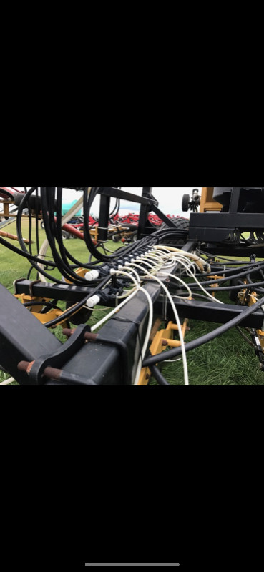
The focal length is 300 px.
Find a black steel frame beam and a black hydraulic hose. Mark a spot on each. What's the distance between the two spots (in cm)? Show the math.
Black steel frame beam: at (126, 195), depth ≈ 304.2 cm
Black hydraulic hose: at (58, 234), depth ≈ 169.7 cm
Gap in the image plane ≈ 70.8 cm
Depth gap = 304.2 − 169.7 = 134.5 cm
Total distance = √(gap in the image plane² + depth gap²) = √(70.8² + 134.5²) = 152.0 cm
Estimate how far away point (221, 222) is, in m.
2.877
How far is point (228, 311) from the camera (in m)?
1.786
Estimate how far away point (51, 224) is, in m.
1.688
